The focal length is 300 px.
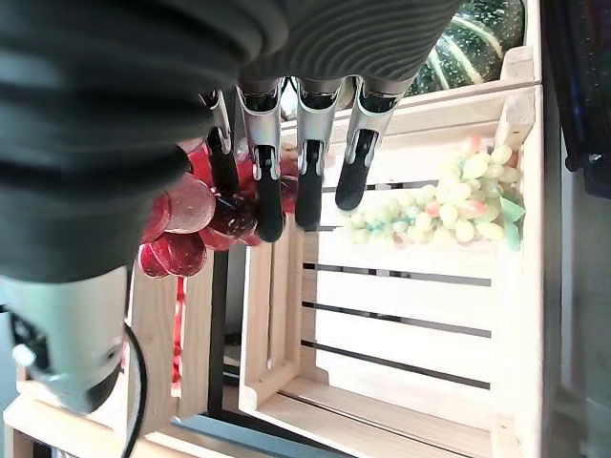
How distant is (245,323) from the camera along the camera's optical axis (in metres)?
0.462

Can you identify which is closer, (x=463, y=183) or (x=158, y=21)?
(x=158, y=21)

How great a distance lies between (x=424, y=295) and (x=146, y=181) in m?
0.494

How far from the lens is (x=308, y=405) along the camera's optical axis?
484mm

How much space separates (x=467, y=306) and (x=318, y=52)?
48.0cm

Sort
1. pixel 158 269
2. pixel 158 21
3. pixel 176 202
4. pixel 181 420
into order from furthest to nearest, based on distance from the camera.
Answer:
pixel 181 420
pixel 158 269
pixel 176 202
pixel 158 21

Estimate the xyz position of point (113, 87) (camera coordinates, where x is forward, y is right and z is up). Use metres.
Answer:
(0.051, -0.030, 0.027)

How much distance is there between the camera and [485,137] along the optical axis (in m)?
0.399

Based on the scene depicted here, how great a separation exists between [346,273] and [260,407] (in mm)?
259

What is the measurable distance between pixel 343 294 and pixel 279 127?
18.17 inches

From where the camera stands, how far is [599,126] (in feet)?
1.098

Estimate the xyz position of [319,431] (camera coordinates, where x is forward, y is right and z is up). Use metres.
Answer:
(0.418, 0.038, -0.257)

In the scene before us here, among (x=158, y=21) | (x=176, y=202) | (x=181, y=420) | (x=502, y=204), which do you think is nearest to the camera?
(x=158, y=21)

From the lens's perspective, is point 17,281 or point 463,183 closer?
point 17,281

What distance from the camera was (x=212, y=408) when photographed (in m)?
0.482

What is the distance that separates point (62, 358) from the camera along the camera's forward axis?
0.221 feet

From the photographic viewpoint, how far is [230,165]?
13.7 centimetres

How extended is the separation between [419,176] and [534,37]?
206mm

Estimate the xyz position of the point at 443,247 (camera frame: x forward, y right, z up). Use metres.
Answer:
(0.457, 0.229, -0.004)

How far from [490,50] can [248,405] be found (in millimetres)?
562

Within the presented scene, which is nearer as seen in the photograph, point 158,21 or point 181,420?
point 158,21

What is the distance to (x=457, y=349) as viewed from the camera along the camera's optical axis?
458 mm

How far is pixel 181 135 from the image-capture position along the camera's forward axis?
60mm
